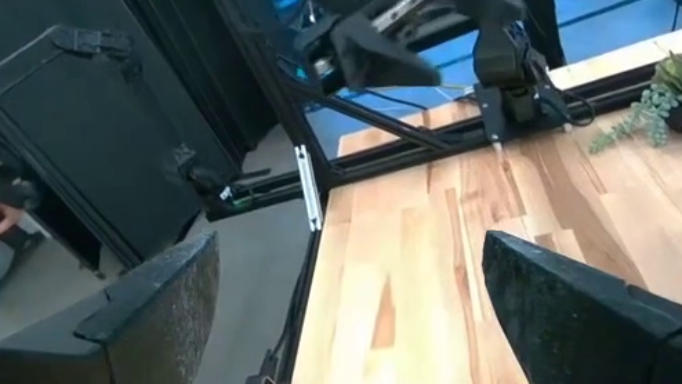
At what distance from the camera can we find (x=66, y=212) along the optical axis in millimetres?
2473

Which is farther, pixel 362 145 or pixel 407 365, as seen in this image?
pixel 362 145

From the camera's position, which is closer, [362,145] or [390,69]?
[390,69]

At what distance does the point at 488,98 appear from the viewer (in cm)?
81.8

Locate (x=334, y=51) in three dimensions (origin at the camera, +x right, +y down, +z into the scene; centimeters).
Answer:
(-0.5, -10.2, 31.9)

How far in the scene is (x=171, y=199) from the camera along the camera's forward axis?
8.710 ft

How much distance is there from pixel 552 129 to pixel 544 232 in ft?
0.732

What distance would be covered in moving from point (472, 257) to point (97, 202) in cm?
225.9

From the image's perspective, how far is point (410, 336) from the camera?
542mm

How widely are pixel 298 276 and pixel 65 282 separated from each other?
2.830 m

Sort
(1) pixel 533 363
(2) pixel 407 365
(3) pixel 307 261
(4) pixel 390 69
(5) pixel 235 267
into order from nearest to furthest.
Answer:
(1) pixel 533 363 → (4) pixel 390 69 → (2) pixel 407 365 → (3) pixel 307 261 → (5) pixel 235 267

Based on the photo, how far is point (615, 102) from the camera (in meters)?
0.692

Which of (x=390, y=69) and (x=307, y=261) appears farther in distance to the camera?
(x=307, y=261)

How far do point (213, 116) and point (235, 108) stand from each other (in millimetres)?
194

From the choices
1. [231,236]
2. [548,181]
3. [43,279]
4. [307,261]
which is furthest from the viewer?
[43,279]

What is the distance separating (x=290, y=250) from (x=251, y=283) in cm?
24.0

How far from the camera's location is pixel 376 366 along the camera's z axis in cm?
53.0

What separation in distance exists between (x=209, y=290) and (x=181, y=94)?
108.13 inches

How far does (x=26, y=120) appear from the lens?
1.981 m

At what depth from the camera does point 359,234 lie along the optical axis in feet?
2.359

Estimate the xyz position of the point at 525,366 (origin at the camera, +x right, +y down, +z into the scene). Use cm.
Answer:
(3.7, 3.5, 9.3)

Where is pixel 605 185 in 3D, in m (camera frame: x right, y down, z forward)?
(0.342, -0.009, 0.596)

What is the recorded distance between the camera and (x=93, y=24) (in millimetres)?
2156
